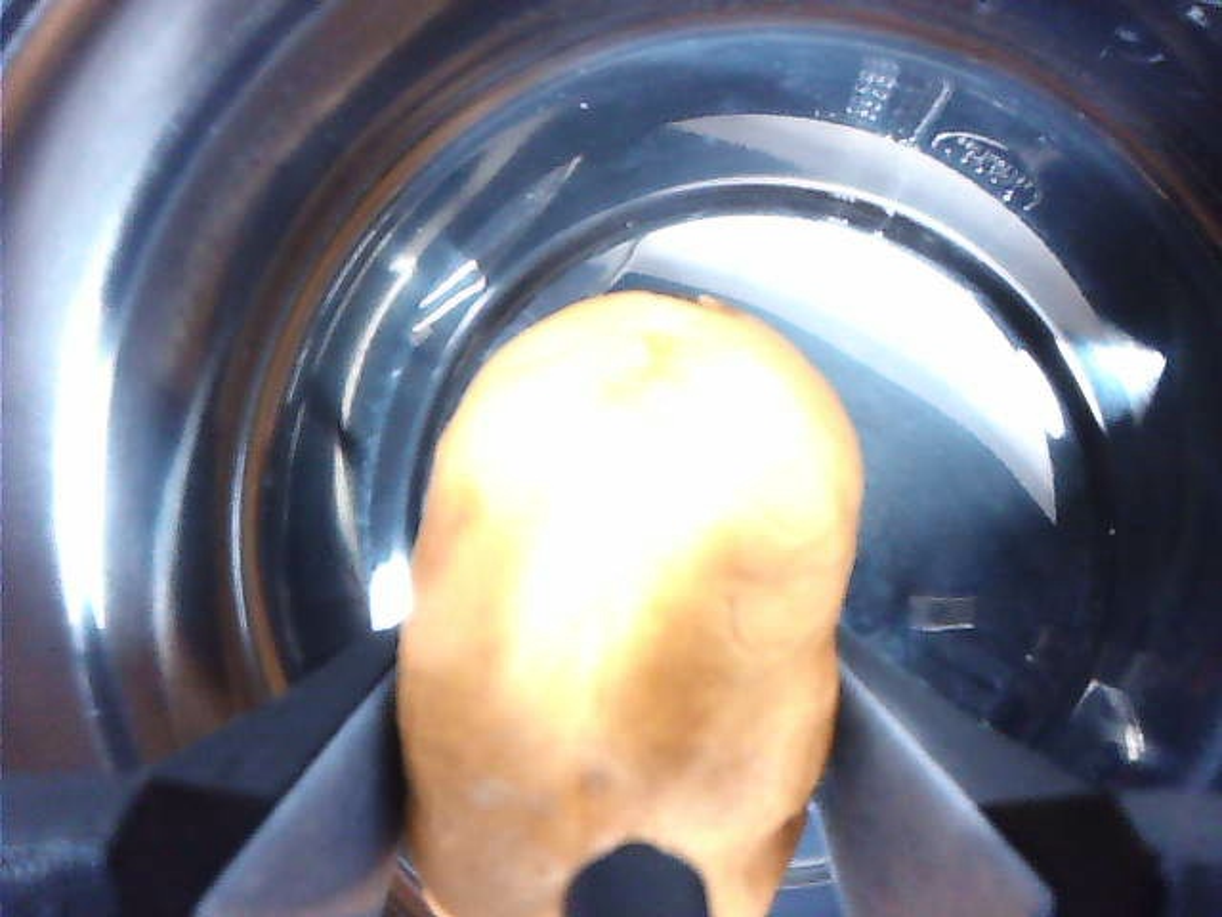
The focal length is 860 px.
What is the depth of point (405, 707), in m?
0.095
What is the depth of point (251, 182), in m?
0.129
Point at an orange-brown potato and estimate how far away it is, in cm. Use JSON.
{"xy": [631, 629], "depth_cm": 8.4}
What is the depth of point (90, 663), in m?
0.127
